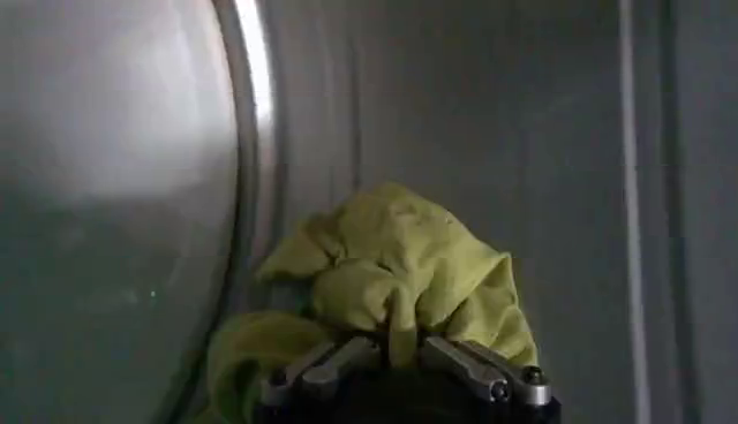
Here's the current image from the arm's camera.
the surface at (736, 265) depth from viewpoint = 216 mm
